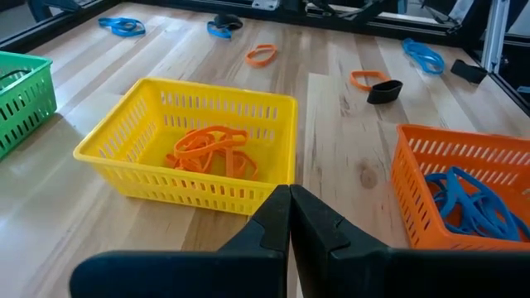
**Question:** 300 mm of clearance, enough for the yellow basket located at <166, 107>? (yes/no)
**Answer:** yes

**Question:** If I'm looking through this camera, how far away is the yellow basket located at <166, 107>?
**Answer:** It's about 270 mm away.

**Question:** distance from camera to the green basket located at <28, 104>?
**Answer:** 253 mm.

